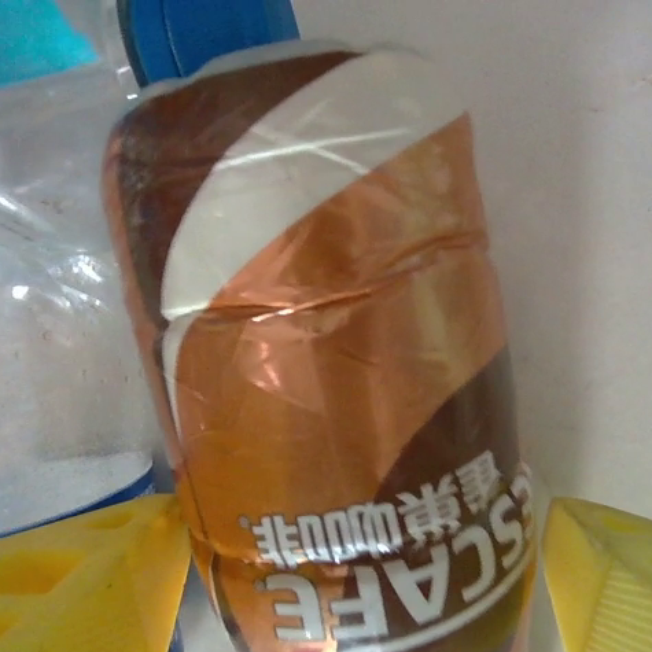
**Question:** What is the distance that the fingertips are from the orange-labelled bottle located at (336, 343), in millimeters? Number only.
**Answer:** 45

